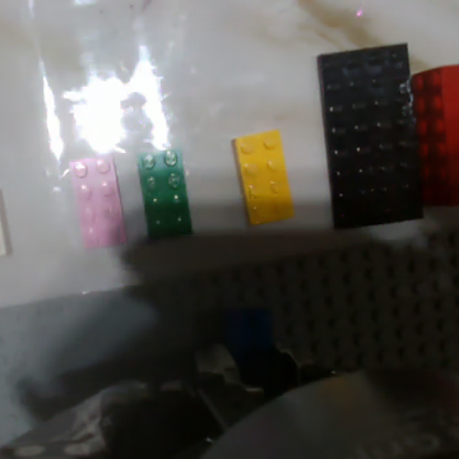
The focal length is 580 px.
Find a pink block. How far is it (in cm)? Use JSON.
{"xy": [98, 208], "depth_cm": 20.6}
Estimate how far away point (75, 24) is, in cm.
20.6
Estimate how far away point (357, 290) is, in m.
0.216
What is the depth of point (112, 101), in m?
0.208
